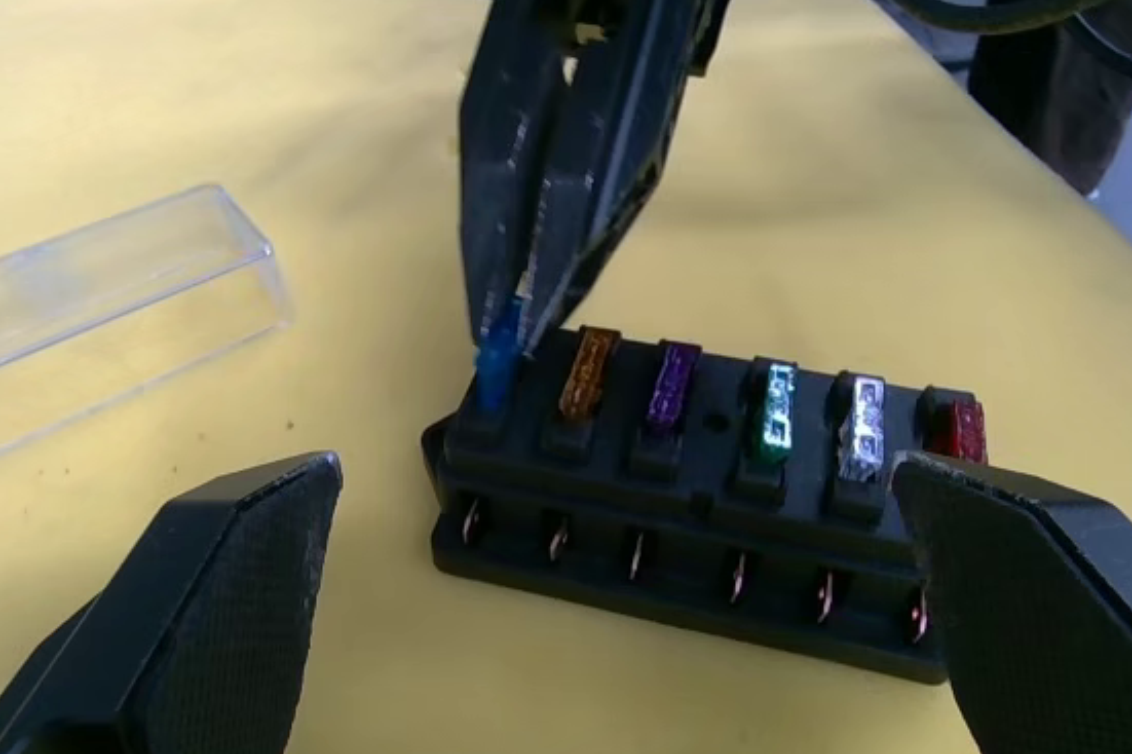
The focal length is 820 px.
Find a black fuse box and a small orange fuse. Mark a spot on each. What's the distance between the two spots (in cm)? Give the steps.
Black fuse box: at (683, 533), depth ≈ 13.9 cm
Small orange fuse: at (582, 393), depth ≈ 14.3 cm
Difference across the image ≈ 2.9 cm
Depth difference = 14.3 − 13.9 = 0.4 cm
Distance = √(difference across the image² + depth difference²) = √(2.9² + 0.4²) = 2.9 cm
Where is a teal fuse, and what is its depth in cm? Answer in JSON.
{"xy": [773, 426], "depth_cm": 13.8}
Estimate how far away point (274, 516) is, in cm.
8.1
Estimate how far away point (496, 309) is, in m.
0.14
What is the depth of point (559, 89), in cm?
13.5
